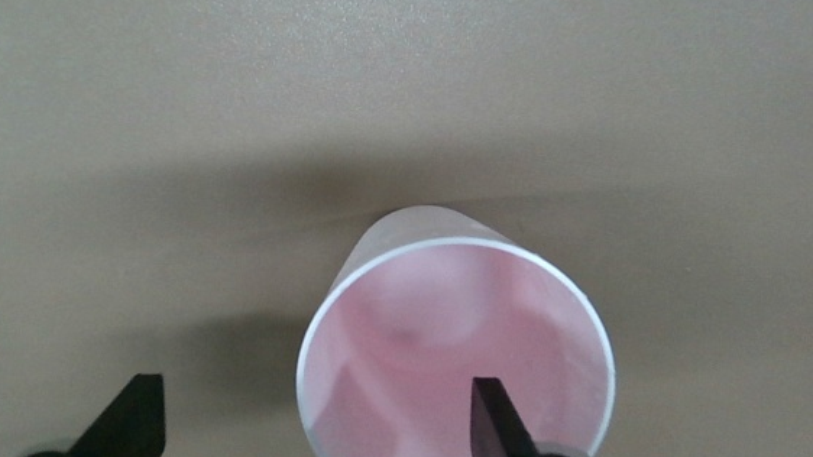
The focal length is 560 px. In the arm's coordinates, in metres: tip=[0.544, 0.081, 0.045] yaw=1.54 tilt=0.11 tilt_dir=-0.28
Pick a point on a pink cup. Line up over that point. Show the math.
Pink cup: pixel (439, 304)
Where the gripper would land: (319, 393)
Gap right in the image ≈ 0.041 m
Gap up in the image ≈ 0.005 m
Image right, in the arm's axes = (cos(yaw), sin(yaw)) = (cos(1.54), sin(1.54)) = (0.031, 1.000)
Image up, in the arm's axes = (-sin(yaw), cos(yaw)) = (-1.000, 0.031)
Move = gap right · image right + gap up · image up = 0.041 · (0.031, 1.000) + 0.005 · (-1.000, 0.031) = (-0.004, 0.041) m
Target = tip + move = (0.544, 0.081) + (-0.004, 0.041) = (0.540, 0.122) m
Length of the move = √((-0.004)² + 0.041²) = 0.041 m
Lined up to begin with (within 0.02 m)? 0.041 ≥ 0.02, so no
